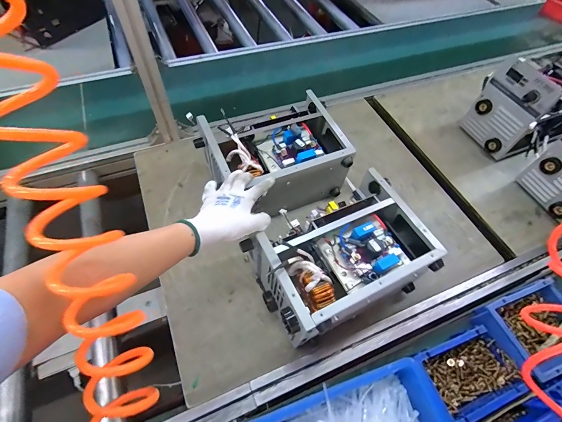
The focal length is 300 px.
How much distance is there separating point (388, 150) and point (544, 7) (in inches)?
54.73

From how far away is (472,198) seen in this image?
75.8 centimetres

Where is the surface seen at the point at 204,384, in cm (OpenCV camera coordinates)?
(-12.9, 29.3, 50.0)

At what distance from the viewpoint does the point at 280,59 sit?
1.125 metres

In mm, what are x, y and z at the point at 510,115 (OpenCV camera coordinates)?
(578, -239, 745)

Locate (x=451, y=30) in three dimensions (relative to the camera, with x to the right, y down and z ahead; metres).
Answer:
(0.785, -0.833, 1.365)

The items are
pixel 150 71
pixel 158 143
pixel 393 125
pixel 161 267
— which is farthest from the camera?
pixel 393 125

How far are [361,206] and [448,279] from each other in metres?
0.275

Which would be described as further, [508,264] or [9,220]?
[9,220]

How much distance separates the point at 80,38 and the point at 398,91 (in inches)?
47.46

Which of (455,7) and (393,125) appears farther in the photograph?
(455,7)

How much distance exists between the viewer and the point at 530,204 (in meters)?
0.753

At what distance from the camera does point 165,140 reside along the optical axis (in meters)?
0.785

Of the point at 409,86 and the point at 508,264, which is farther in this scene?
the point at 409,86

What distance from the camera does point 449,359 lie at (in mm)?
494

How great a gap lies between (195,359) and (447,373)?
1.389 feet

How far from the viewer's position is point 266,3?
1660 millimetres

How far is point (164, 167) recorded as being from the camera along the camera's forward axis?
0.753m

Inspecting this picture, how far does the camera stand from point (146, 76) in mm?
651

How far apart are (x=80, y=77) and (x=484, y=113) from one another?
122.9cm

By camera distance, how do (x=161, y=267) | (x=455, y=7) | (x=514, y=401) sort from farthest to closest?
(x=455, y=7), (x=514, y=401), (x=161, y=267)

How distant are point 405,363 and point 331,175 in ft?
1.214

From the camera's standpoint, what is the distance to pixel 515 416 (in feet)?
1.396
